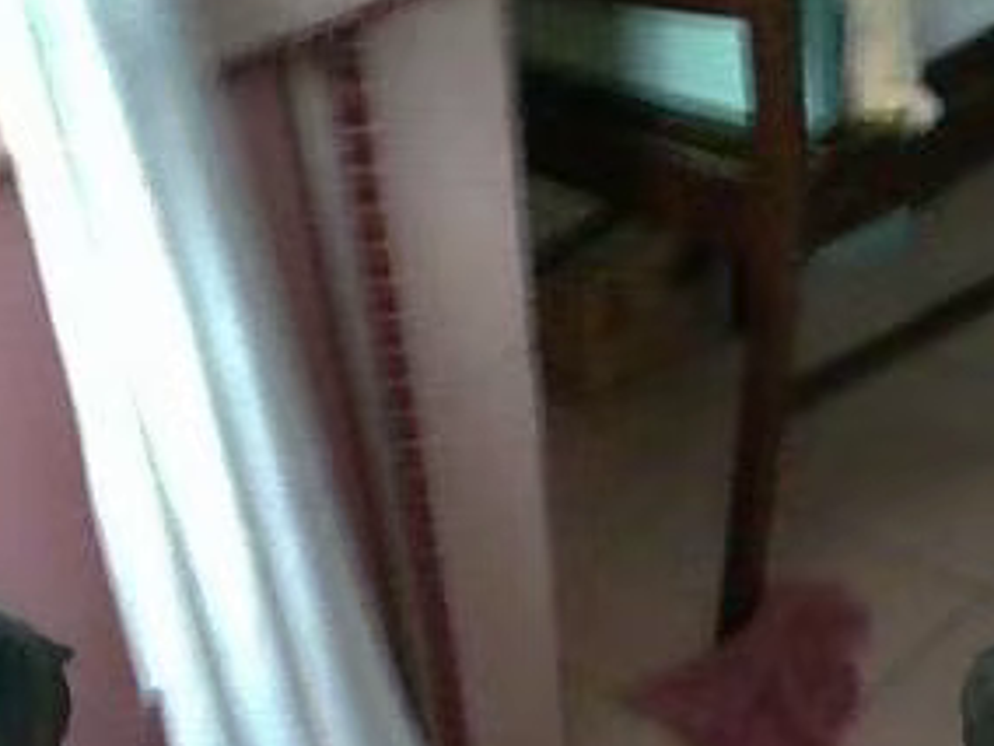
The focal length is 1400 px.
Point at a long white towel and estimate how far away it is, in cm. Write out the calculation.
Pixel: (253, 628)
Endpoints: (88, 475), (309, 409)
Apparent span = sqrt((309 - 88)^2 + (475 - 409)^2) = 231 px
Real span: about 9.9 cm
Distance from the camera = focal length * real span / apparent span = 1400 * 9.9 / 231 = 60.0 cm
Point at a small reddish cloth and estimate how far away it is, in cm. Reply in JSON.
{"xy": [764, 705], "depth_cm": 111.7}
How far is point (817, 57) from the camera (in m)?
0.870
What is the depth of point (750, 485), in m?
1.068
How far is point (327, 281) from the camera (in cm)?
71.8
